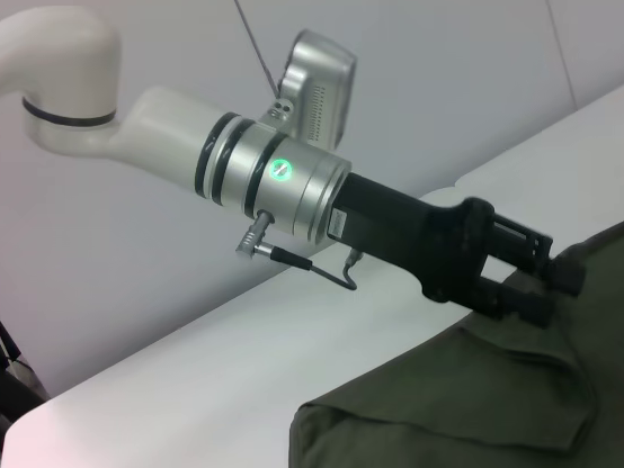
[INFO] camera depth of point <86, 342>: 33.7 inches
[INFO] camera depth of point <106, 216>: 32.1 inches
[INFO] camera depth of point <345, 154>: 34.6 inches
